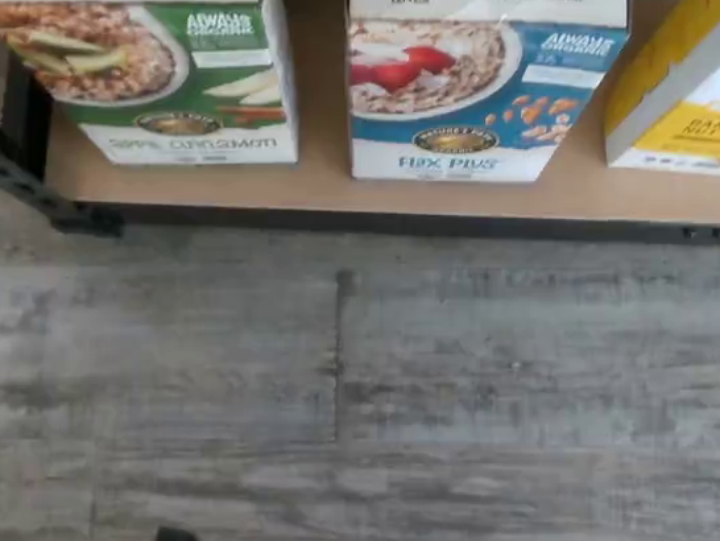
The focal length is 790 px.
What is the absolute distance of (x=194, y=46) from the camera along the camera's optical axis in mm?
387

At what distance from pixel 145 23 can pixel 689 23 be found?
0.903 ft

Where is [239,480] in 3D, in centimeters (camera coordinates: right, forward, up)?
(-9.1, 59.7, -15.8)

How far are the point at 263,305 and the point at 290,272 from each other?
0.111 feet

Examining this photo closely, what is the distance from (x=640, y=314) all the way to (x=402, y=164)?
237mm

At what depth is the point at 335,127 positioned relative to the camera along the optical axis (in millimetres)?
553

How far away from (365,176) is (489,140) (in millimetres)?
99

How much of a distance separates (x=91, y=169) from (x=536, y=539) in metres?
0.414

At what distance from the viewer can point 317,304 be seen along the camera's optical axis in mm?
620

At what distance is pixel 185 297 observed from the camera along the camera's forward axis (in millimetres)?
624

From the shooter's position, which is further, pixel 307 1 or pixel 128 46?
pixel 307 1

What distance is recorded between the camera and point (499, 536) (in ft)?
1.922

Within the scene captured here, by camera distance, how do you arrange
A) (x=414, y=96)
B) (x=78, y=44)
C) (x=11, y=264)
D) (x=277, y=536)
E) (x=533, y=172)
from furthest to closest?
1. (x=11, y=264)
2. (x=277, y=536)
3. (x=533, y=172)
4. (x=414, y=96)
5. (x=78, y=44)

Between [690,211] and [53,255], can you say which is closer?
[690,211]

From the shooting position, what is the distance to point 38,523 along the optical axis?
595 millimetres

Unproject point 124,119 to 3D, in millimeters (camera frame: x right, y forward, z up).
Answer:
(-136, 465, 87)

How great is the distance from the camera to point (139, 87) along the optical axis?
0.425m

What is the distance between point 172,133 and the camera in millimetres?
486

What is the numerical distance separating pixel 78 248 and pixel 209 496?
0.719 ft

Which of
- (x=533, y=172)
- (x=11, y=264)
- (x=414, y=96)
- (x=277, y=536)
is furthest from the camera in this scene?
(x=11, y=264)

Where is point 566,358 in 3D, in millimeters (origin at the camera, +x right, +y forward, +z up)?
(158, 608, -67)

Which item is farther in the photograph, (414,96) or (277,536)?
(277,536)

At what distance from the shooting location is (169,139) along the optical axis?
0.493m
